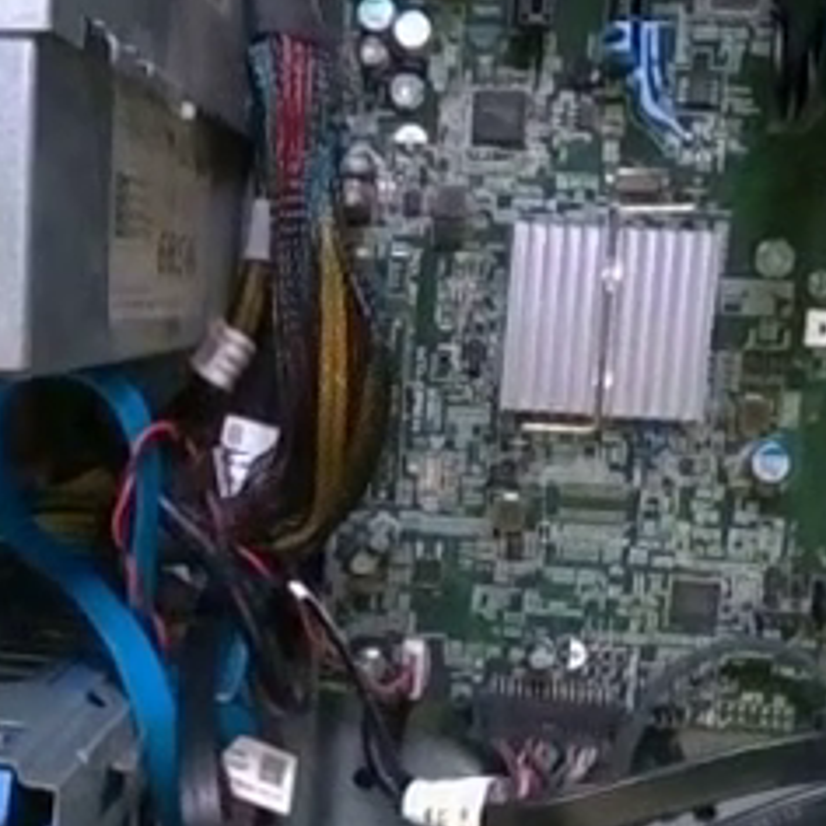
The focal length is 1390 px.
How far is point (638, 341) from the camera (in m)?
0.297
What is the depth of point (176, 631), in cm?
25.3
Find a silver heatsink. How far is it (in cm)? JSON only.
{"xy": [614, 302], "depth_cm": 29.7}
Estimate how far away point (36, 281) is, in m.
0.182
